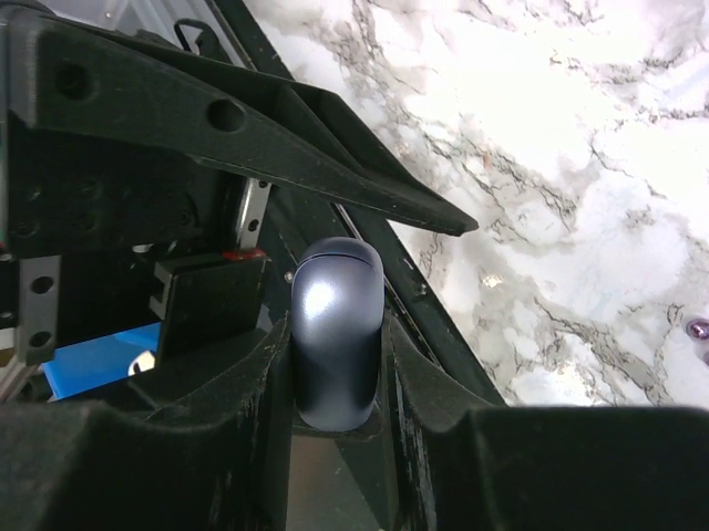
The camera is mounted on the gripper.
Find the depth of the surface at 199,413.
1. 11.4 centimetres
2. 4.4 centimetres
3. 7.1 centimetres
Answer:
3
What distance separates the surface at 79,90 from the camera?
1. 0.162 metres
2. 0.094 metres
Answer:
2
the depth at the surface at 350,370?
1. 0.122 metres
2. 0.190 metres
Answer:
1
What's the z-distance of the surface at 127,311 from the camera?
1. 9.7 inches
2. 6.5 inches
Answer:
2
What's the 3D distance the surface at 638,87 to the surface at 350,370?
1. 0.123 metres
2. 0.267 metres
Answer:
2
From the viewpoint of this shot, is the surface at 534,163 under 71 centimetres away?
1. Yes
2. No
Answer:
1
